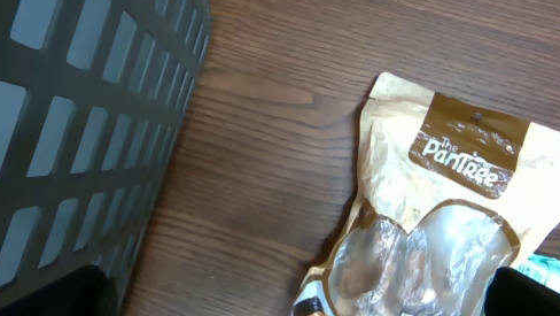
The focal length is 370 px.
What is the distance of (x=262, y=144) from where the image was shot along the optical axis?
304mm

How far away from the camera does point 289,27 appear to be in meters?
0.305

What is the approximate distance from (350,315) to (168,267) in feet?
0.492

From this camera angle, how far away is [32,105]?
12.1cm

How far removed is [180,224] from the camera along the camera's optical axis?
30.7cm

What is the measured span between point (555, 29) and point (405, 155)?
16.9cm

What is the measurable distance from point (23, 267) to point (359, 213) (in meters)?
0.207

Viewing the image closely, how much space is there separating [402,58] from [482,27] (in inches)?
2.74

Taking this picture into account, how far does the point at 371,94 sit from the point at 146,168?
176 mm

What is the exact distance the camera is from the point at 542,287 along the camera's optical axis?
0.077 m

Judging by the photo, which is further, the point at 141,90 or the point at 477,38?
the point at 477,38

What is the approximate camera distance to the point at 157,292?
1.008 feet

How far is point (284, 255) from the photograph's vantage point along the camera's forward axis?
0.301 meters

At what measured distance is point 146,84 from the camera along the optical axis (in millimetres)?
205

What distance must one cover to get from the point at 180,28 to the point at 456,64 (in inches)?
8.40

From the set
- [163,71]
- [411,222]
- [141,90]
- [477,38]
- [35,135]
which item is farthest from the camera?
[477,38]

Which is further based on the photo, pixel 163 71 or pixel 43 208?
pixel 163 71

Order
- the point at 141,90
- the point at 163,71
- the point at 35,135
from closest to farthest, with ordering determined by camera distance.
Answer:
the point at 35,135, the point at 141,90, the point at 163,71

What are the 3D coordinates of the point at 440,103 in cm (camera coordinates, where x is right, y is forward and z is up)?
(12.1, 27.8, 4.1)

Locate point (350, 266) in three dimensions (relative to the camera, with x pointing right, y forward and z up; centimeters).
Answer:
(5.1, 26.9, -7.8)

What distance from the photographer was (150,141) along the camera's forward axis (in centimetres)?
24.1

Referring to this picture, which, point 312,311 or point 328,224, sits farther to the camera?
point 328,224

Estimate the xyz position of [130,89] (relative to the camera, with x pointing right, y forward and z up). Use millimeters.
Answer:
(-74, 185, 34)
